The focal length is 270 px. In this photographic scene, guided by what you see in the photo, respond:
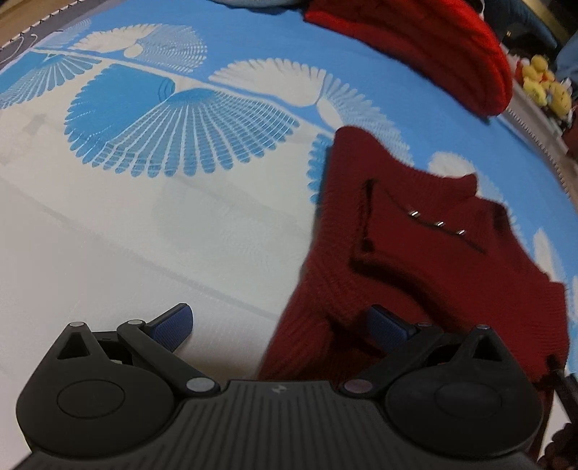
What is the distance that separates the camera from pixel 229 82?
275 mm

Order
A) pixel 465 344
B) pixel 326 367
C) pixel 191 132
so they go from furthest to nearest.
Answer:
pixel 191 132 > pixel 326 367 > pixel 465 344

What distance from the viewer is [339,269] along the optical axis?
6.77 inches

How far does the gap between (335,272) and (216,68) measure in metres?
0.289

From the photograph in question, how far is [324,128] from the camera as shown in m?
0.277

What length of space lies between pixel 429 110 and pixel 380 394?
51.6 centimetres

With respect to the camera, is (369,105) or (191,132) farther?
(369,105)

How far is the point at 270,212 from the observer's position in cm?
21.2

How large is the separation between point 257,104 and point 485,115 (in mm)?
644

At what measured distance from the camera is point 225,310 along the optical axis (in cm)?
17.1

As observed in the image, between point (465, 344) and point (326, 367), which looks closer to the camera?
point (465, 344)

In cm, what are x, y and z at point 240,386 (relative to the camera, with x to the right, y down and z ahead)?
(-1.0, 3.5, 5.7)

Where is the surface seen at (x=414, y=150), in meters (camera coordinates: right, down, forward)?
(0.179, -0.121, 0.316)

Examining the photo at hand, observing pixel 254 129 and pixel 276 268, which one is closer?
pixel 276 268

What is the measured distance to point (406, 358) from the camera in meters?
0.068

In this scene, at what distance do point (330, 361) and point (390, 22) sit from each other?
0.642m

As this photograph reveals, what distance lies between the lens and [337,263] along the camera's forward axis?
0.174 metres

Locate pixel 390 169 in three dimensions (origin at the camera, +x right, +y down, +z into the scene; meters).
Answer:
(0.097, -0.064, 0.221)

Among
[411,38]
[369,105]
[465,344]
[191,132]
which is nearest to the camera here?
[465,344]

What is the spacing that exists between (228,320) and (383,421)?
0.451ft

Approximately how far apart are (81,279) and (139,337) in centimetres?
11.6

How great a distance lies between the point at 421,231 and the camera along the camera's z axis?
0.198 metres

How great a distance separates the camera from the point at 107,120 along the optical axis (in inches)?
8.22
